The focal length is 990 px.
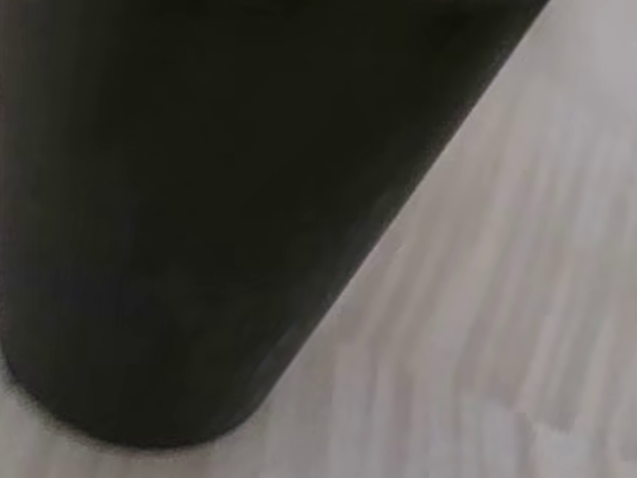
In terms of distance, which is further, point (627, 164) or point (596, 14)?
point (596, 14)

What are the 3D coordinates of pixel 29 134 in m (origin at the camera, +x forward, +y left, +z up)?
(0.143, 0.043, 0.015)

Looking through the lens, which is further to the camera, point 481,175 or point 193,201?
point 481,175

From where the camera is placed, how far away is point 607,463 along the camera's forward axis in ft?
0.765

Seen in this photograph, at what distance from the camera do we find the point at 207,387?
0.596 ft

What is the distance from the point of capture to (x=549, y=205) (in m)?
0.292

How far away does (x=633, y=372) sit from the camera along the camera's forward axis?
0.256 m

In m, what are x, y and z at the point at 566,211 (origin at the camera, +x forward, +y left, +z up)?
(0.292, -0.071, 0.008)

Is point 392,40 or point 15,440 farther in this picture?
point 15,440

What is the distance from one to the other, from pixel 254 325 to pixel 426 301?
9.3 cm

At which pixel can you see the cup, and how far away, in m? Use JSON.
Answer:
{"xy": [237, 99], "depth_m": 0.124}

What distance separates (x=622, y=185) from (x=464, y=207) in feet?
0.188

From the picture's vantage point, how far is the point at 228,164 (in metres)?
0.133

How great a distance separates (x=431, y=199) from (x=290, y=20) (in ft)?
0.550

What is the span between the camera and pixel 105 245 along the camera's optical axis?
0.492 ft

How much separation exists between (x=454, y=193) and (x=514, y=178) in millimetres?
23

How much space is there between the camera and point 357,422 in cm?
22.2

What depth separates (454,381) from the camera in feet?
0.779
